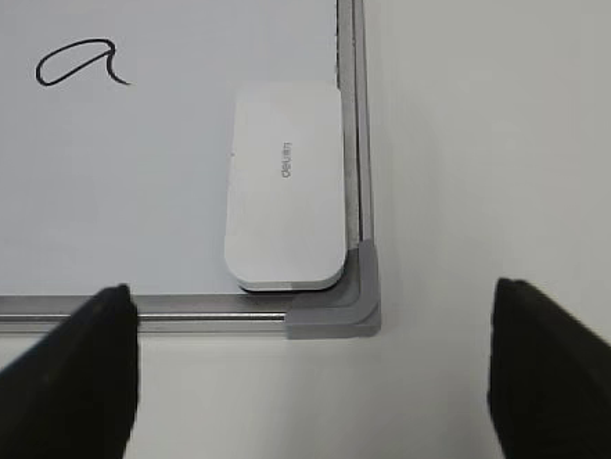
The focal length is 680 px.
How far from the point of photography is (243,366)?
0.336 meters

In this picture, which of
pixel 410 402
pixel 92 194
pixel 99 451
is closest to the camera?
pixel 99 451

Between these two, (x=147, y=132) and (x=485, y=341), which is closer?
(x=485, y=341)

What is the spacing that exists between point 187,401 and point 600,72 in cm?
31.4

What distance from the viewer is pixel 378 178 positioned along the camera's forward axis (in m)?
0.389

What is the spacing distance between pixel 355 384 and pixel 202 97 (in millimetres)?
203

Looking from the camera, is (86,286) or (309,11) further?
(309,11)

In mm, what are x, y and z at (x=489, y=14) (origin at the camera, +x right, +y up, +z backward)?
(125, 146, -454)

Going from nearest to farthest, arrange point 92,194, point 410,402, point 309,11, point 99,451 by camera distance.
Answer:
point 99,451
point 410,402
point 92,194
point 309,11

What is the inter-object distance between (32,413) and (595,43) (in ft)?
1.442

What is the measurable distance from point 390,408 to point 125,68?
271 mm

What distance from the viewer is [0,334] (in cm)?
35.1

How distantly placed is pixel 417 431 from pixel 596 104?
9.00 inches

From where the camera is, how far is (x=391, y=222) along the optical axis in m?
0.373

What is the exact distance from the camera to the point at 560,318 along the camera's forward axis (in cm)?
10.2

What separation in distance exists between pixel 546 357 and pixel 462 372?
24.3 centimetres

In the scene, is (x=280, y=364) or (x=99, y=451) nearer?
(x=99, y=451)

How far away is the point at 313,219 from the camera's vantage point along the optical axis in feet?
1.119

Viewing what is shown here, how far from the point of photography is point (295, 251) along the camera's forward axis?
0.331 meters

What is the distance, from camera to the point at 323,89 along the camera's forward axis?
0.390 meters

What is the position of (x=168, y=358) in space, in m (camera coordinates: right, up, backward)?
(-0.067, -0.063, -0.340)

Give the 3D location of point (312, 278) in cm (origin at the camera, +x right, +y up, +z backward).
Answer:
(0.3, -2.3, -32.3)

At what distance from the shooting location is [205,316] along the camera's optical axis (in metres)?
0.339
